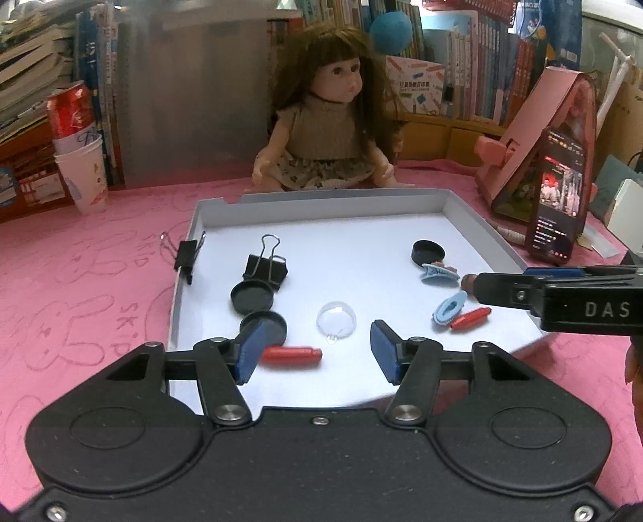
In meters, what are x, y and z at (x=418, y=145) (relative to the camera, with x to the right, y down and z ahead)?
(0.169, -0.185, 0.477)

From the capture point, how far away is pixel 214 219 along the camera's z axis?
0.299 m

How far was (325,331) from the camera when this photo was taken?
0.213 meters

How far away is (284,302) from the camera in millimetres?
233

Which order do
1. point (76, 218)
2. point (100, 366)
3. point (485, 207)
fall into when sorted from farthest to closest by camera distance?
point (485, 207), point (76, 218), point (100, 366)

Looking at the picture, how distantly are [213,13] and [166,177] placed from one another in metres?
0.255

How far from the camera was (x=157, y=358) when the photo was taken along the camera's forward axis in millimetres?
80

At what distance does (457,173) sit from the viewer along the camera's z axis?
48.4 cm

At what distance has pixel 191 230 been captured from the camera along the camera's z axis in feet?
0.823

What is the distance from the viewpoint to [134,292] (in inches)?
8.91

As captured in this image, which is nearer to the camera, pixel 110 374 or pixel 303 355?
pixel 110 374

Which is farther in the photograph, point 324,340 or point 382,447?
point 324,340

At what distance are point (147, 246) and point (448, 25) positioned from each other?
0.607 meters

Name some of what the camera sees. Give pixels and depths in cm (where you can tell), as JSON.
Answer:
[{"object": "red can", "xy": [71, 115]}, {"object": "black cap", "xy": [428, 251], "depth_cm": 28.4}, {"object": "phone", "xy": [561, 193], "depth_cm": 27.9}, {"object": "black binder clip", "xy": [265, 265], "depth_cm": 24.3}, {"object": "white tray", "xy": [458, 203], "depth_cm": 33.4}, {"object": "pink cloth", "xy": [80, 281], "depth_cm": 22.7}]

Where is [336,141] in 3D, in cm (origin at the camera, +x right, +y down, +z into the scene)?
(2.1, -14.3, 36.8)

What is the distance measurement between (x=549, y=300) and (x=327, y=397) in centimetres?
13.8

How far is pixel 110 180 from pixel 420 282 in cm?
44.1

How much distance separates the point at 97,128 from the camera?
0.316 meters
